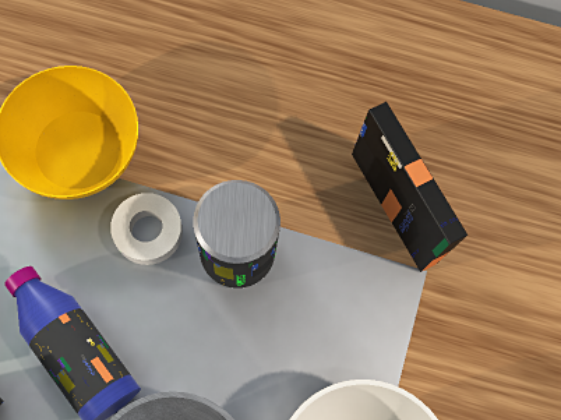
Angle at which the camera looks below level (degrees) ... 72°
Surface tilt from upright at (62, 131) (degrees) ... 90°
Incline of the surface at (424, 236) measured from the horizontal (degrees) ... 90°
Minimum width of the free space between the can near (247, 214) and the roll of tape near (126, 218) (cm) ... 2.0cm
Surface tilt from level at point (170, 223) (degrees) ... 0°
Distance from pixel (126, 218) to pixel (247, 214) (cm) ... 15.0cm
